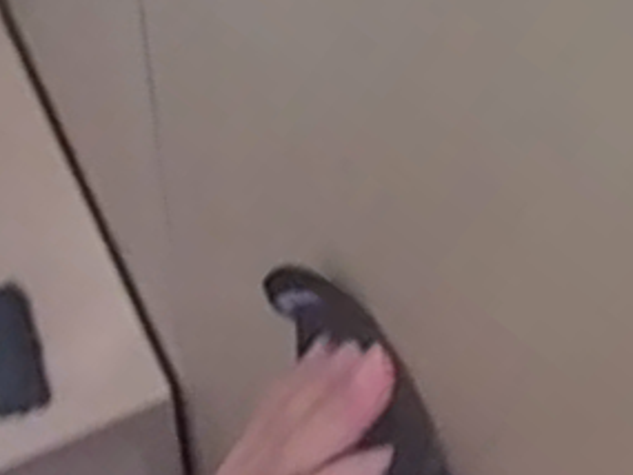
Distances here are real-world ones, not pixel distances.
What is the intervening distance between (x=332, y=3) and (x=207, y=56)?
3.77 inches

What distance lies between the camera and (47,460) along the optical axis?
1.001m

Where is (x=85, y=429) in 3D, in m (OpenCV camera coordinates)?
(-0.169, 0.141, 1.002)

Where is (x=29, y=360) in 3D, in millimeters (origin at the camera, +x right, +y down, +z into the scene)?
(-212, 91, 1011)

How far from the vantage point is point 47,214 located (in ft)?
3.439

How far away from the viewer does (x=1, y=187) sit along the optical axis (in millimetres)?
1075

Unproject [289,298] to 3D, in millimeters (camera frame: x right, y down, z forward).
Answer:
(-8, 19, 423)

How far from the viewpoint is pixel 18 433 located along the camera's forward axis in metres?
0.999

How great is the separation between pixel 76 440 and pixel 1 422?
0.057 m

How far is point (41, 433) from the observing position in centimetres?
100.1

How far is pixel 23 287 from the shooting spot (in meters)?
1.033

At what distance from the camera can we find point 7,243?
1.057 m

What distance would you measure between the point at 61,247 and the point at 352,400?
681mm

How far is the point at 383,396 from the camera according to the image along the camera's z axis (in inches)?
15.20

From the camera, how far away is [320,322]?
16.87 inches
